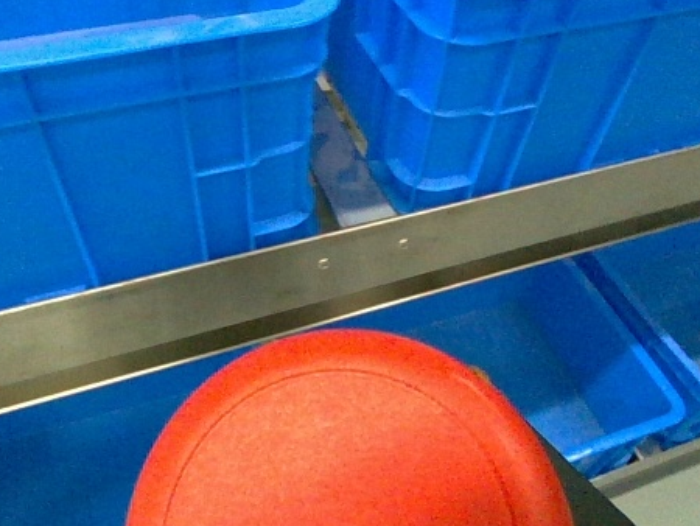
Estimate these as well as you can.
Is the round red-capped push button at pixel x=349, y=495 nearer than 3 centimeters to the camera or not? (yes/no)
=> No.
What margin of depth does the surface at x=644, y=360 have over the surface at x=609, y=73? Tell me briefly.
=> About 43.9 centimeters further away.
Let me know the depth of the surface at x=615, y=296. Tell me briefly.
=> Close to 87.4 centimeters.
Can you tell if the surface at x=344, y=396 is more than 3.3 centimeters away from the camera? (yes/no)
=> Yes.
